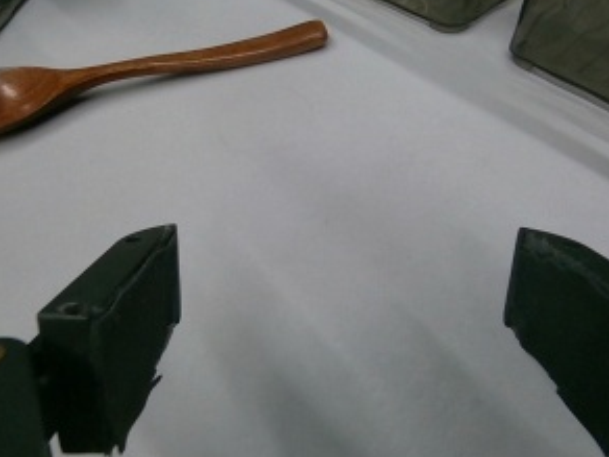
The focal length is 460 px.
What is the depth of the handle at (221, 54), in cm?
19.8
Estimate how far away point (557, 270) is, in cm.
7.7
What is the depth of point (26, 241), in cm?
15.7
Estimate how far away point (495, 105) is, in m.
0.172
